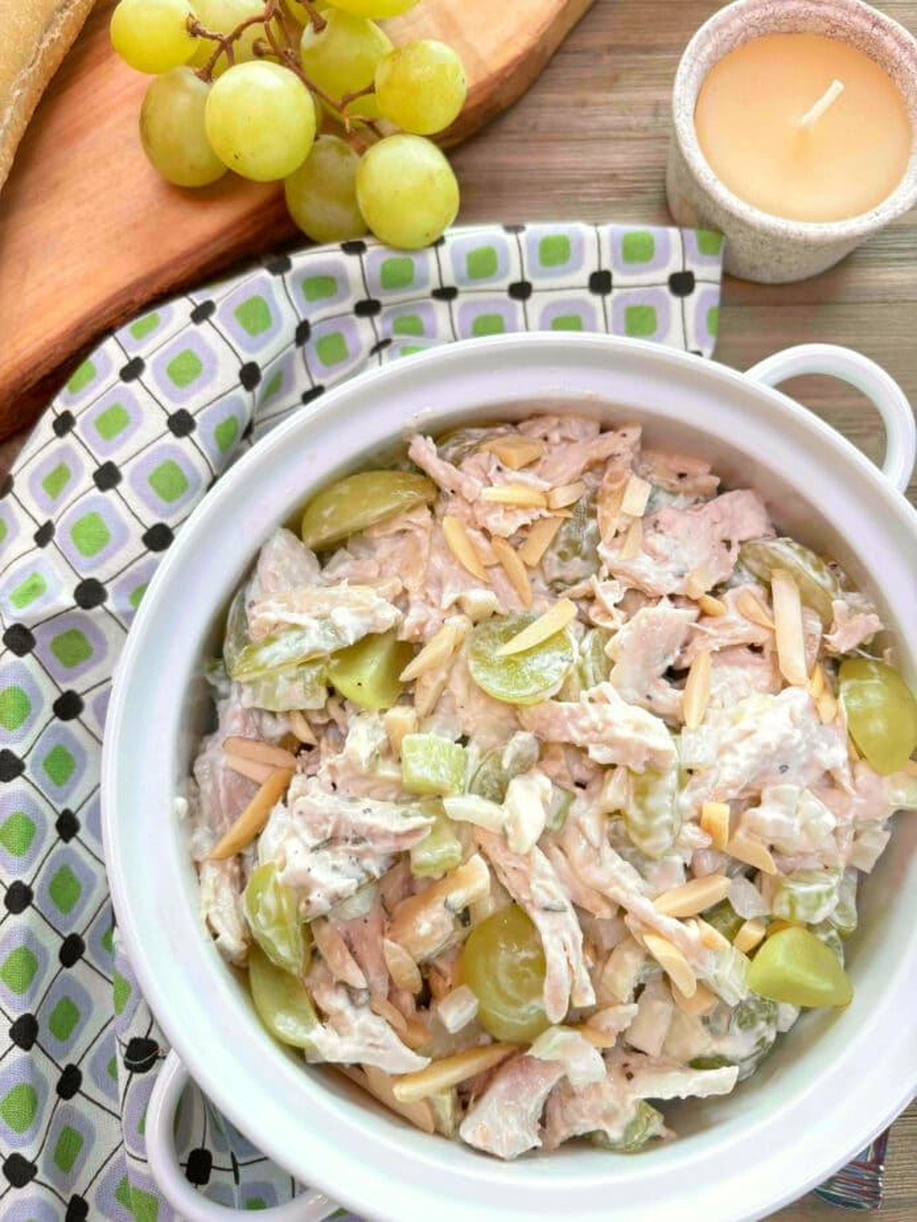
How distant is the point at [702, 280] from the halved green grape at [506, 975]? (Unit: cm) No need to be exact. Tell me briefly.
Around 14 cm.
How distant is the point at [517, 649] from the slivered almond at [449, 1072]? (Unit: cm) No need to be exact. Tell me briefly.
Around 7 cm.
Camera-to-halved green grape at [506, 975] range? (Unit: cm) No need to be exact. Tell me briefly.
Estimated at 29 cm.
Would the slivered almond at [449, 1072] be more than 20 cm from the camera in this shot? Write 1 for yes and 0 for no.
1
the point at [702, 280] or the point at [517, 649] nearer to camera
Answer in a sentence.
The point at [517, 649] is in front.
